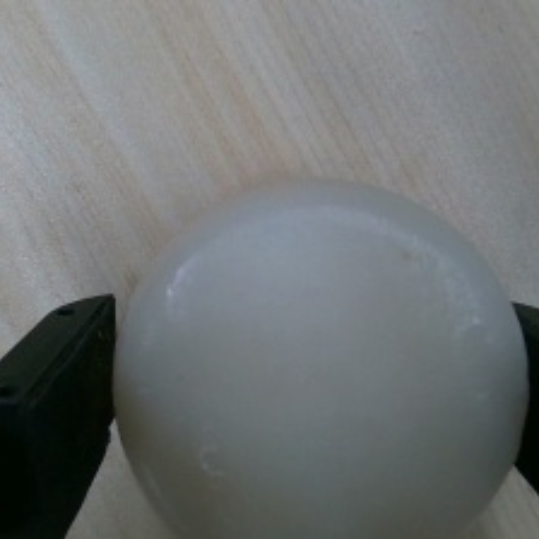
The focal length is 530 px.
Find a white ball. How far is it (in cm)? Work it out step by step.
Location: (321, 378)
Edges: (116, 378), (525, 378)
Apparent size = 525 − 116 = 409 px
Physical size ≈ 5.9 cm
Depth = focal length × physical size ÷ apparent size = 530 × 5.9 ÷ 409 = 7.6 cm
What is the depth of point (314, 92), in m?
0.106
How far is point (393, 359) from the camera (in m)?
0.070
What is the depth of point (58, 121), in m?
0.106
